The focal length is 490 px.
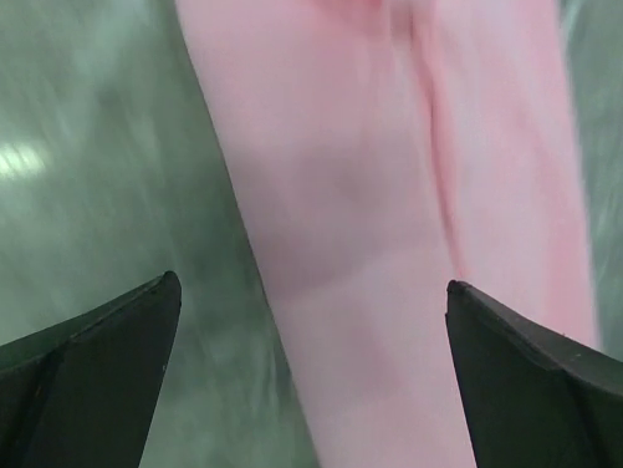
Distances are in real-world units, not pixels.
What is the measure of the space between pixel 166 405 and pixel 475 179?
0.705ft

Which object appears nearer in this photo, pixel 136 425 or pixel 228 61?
pixel 136 425

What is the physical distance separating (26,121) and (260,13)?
0.116 m

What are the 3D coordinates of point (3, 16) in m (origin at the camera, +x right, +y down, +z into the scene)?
(-0.122, -0.086, 0.194)

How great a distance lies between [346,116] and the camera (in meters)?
0.259

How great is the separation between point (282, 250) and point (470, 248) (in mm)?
124

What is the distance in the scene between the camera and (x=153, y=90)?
8.61 inches

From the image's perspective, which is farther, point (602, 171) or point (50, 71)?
point (602, 171)

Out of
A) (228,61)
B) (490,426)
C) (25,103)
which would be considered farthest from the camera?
(228,61)

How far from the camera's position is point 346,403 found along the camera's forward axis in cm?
26.6

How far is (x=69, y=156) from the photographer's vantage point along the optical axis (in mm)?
207

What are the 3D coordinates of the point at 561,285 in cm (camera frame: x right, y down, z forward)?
(17.6, 3.6, 33.5)

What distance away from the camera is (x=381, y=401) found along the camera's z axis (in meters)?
0.276

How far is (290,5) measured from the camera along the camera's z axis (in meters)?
0.242

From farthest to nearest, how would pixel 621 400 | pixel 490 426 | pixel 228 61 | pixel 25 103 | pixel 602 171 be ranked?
pixel 602 171, pixel 228 61, pixel 25 103, pixel 490 426, pixel 621 400

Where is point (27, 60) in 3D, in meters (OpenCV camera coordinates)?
(-0.114, -0.070, 0.199)

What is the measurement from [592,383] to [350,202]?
0.197 metres

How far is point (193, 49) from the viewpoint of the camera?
0.737ft

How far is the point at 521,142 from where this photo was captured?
313 mm

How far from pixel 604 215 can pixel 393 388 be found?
0.697ft

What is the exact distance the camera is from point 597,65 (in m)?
0.340

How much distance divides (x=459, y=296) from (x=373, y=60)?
0.172m

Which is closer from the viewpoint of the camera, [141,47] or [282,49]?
[141,47]
